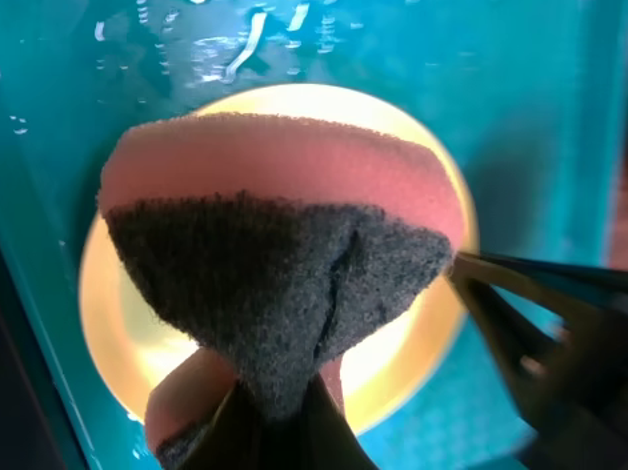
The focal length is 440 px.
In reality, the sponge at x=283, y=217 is 0.05 metres wide.
